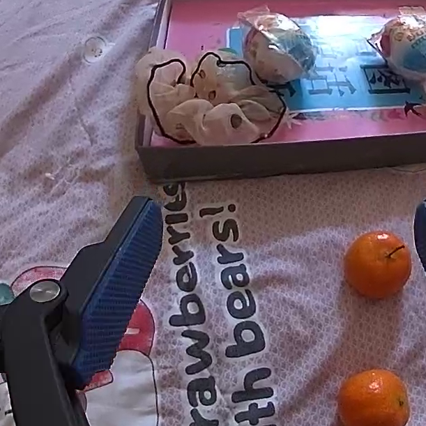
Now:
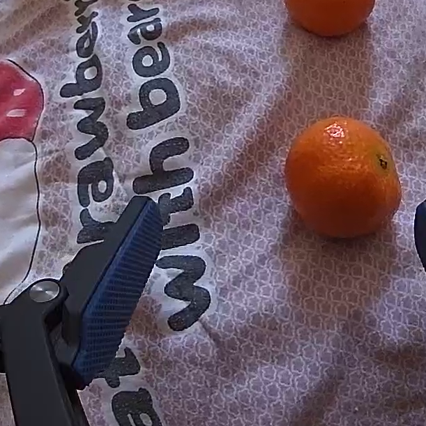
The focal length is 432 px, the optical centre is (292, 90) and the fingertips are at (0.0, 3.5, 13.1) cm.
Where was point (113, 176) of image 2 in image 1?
[216, 389]
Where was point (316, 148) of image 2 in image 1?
[362, 395]
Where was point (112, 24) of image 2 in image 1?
[206, 264]
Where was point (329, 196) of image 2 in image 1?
[366, 423]
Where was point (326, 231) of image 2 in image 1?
out of view
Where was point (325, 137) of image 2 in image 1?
[368, 388]
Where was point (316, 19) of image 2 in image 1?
[367, 290]
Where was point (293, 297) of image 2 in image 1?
out of view
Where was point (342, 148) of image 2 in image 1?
[378, 398]
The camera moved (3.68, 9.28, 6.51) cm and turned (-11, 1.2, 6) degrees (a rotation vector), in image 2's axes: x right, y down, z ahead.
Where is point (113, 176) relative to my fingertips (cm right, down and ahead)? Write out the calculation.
Match in image 1: (216, 389)
Lens distortion: noticeable, but triangulation still works here
Corrected for the turn = (216, 389) rotated by (11, -1.2, -6) degrees = (239, 286)
Shift in x = 239 - 113 = 126 px
Pixels from centre = 239 - 292 = -53 px
Depth = (focal length * move right - pixels from centre * move ahead) / shift = (432 * 3.68 - (-53) * 6.51) / 126 = (1589.76 - (-345.03)) / 126 = 1934.79 / 126 = 15.4 cm
Right of the camera ≈ -6.9 cm
Down from the camera ≈ 3.3 cm
Offset = (right, down, depth) - fingertips = (-6.9, 3.3, 15.4) - (0.0, 3.5, 13.1) = (-6.9, -0.2, 2.3) cm
Between the fingers? no
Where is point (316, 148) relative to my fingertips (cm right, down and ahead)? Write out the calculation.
Match in image 1: (362, 395)
Lens distortion: too large to triangulate
Estimated depth ≈ 13.1 cm
Right of the camera = (x - centre x) * depth / focal length = (316 - 292) * 13.1 / 432 = 0.7 cm
Down from the camera = (y - centre y) * depth / focal length = (148 - 90) * 13.1 / 432 = 1.8 cm
Offset = (right, down, depth) - fingertips = (0.7, 1.8, 13.1) - (0.0, 3.5, 13.1) = (0.7, -1.7, 0.0) cm
Between the fingers? maybe
